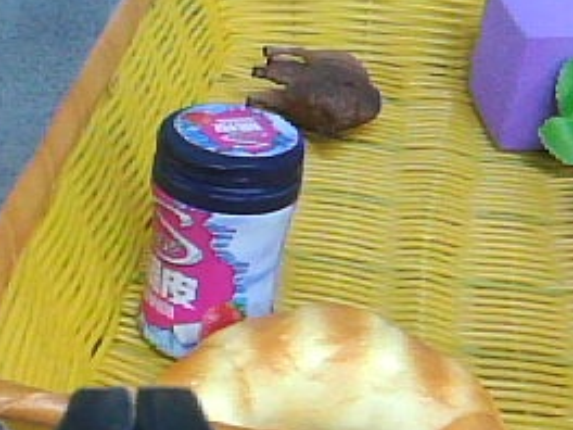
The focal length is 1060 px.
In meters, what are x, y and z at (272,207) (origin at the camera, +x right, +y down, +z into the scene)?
(-0.004, -0.002, 0.313)

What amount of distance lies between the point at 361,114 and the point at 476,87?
0.072 metres

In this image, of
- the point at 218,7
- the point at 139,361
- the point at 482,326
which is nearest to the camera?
the point at 139,361

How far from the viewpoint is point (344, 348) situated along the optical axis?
1.019ft

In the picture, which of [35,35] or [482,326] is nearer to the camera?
[482,326]

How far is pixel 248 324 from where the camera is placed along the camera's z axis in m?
0.320

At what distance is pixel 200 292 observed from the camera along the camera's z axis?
0.328 metres

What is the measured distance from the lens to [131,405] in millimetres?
107

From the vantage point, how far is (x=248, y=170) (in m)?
0.306

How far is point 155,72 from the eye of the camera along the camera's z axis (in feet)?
1.435

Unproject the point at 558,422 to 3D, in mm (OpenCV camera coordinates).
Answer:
(86, 66, 356)

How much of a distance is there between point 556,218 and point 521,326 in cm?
7.4

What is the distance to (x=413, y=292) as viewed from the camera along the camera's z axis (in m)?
0.401

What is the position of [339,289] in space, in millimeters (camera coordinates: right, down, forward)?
(19, 28, 397)

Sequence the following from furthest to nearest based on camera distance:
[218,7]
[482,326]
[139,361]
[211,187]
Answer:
[218,7], [482,326], [139,361], [211,187]

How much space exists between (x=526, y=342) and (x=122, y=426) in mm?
302

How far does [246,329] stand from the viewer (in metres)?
0.318

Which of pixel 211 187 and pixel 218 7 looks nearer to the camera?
pixel 211 187

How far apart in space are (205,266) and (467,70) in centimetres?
25.2

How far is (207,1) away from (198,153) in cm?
22.5

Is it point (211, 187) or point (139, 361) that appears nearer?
point (211, 187)

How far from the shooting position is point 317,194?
44.6 centimetres

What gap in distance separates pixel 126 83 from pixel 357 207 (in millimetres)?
109
